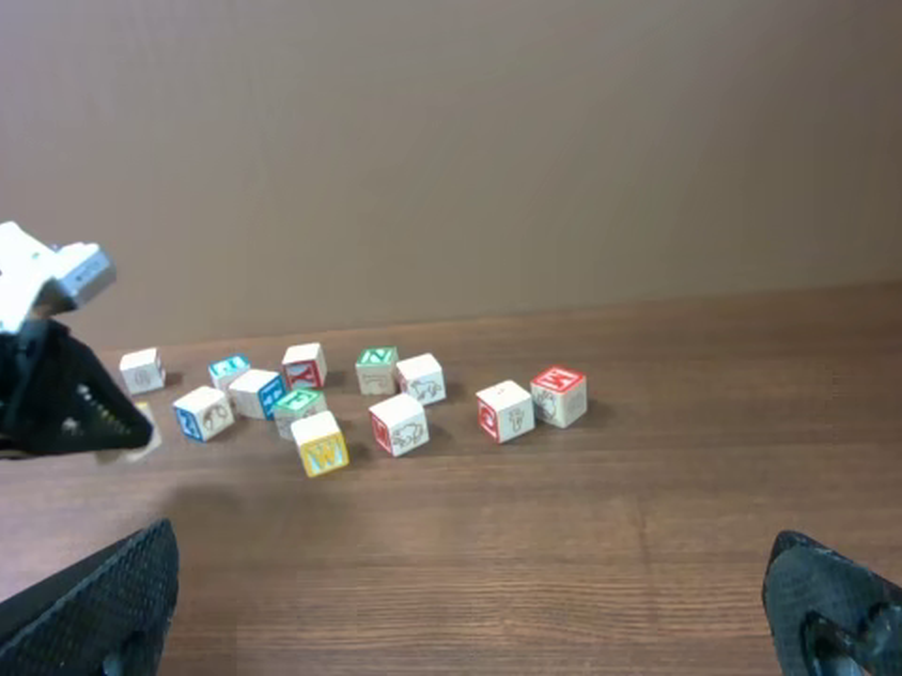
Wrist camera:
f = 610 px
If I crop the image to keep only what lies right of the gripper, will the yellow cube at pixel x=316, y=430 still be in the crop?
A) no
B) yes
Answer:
A
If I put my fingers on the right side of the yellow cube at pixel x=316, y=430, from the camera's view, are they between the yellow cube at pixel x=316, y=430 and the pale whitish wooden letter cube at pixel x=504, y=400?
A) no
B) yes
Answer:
B
